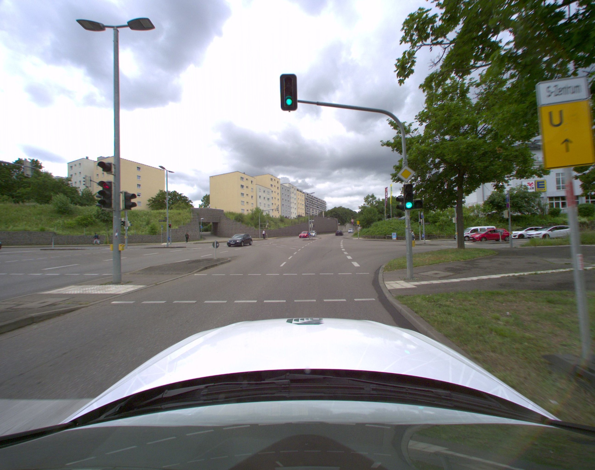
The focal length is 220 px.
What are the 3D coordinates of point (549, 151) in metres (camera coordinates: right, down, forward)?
(2.39, -0.79, 2.15)

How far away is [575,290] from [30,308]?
11084 mm

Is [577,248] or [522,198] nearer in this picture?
[577,248]

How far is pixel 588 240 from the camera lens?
1421 centimetres

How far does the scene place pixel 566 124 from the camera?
2.15 metres

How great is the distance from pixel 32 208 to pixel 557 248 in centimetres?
6073

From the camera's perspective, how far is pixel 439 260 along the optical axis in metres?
9.83

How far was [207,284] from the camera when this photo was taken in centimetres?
701

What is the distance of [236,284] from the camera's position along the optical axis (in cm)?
687

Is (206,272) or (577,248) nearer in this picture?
(206,272)

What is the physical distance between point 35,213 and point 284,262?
45.6 m

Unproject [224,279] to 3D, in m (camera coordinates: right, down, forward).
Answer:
(-2.64, 1.55, 7.61)

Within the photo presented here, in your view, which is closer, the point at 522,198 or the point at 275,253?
the point at 275,253

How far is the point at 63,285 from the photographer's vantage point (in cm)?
683

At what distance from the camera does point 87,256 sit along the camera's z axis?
14.8 metres

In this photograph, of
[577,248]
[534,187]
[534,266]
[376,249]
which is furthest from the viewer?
[534,187]

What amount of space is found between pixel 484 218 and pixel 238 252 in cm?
3871

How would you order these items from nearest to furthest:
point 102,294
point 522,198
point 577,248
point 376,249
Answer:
point 102,294
point 577,248
point 376,249
point 522,198

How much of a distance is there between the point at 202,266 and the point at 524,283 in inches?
433

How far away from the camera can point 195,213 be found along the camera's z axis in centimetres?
4690

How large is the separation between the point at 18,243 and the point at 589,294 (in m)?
49.2

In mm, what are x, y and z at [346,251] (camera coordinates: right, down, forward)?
(3764, 1426, 18499)

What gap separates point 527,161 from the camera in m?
11.0
